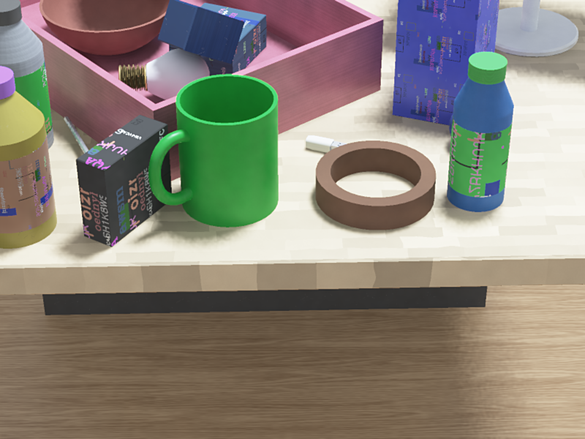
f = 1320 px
The bottle at pixel (480, 136) lies at roughly 1.052 m from the camera.
The estimated depth of the block at pixel (200, 31) from the camera is 1.175 m.
The distance between the lens and the bowl at pixel (104, 20) is 1.365 m.
